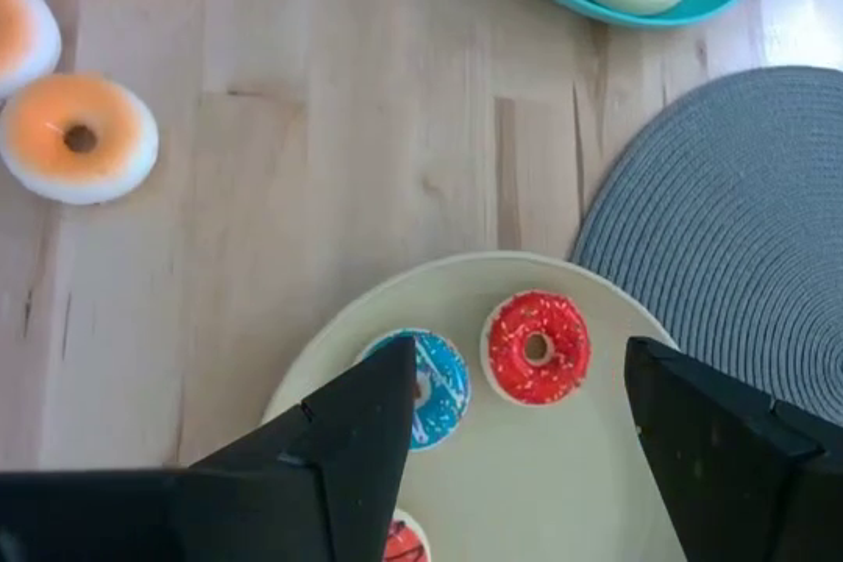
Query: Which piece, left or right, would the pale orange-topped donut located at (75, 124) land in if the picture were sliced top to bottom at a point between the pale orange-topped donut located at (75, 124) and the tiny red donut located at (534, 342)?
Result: left
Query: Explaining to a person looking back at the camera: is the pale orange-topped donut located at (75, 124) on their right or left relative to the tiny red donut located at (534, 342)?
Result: right
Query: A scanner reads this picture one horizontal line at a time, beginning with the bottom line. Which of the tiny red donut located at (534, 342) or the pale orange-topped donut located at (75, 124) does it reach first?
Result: the tiny red donut
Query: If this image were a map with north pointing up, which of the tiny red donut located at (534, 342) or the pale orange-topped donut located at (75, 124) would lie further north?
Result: the pale orange-topped donut
